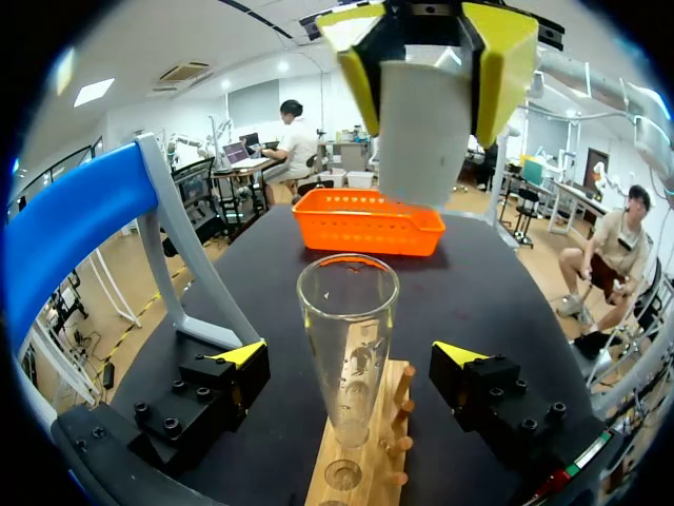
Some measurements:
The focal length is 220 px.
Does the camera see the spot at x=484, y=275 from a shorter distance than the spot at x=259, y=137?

yes

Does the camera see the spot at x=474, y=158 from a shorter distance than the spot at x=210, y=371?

no

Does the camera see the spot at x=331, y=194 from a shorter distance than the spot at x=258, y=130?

yes

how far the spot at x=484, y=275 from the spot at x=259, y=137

about 5937 millimeters

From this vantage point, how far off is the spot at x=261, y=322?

about 297 millimeters

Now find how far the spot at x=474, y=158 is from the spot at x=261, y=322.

about 5017 millimeters

